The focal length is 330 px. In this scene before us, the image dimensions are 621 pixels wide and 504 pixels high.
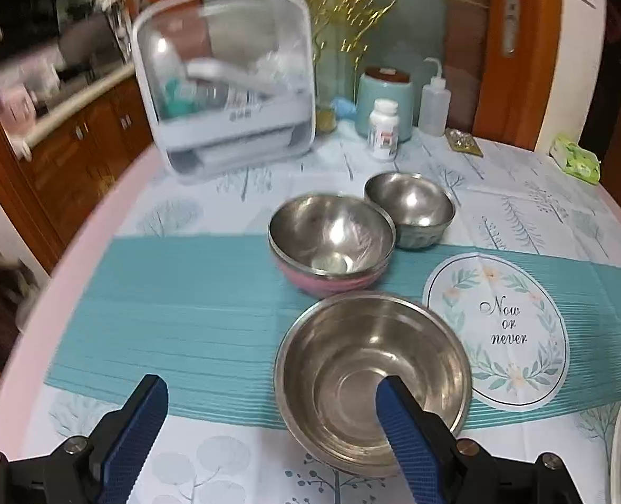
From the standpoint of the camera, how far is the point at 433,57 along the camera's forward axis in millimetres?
602

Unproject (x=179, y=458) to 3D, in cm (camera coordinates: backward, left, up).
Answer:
(-20.7, 10.3, -16.6)

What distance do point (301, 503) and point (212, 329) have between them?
0.598 ft

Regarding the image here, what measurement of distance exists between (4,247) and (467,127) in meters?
1.687

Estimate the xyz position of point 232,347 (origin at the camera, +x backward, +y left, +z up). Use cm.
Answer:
(-28.5, 7.2, -8.9)

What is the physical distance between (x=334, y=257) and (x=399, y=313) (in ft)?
0.316

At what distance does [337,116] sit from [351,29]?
0.666 ft

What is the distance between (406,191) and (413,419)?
1.149 ft

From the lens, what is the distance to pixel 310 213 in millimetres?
338

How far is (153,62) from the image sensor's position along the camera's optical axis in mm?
352

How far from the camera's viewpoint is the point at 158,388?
94 millimetres

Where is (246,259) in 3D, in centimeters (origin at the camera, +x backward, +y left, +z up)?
(-36.8, 7.3, -0.8)

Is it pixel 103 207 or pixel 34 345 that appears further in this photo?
pixel 103 207

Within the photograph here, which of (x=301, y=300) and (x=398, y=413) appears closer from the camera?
(x=398, y=413)

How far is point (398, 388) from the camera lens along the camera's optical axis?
4.05 inches

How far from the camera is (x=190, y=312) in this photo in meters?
0.313

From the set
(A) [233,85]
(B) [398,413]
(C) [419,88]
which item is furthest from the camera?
(C) [419,88]

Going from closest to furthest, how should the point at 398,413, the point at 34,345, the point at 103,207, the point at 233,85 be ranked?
the point at 398,413 → the point at 34,345 → the point at 233,85 → the point at 103,207

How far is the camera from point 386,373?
267 millimetres

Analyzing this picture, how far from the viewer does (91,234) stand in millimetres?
409

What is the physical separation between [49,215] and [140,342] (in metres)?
1.108

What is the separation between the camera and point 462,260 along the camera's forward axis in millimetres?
374

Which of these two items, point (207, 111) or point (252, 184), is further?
point (252, 184)
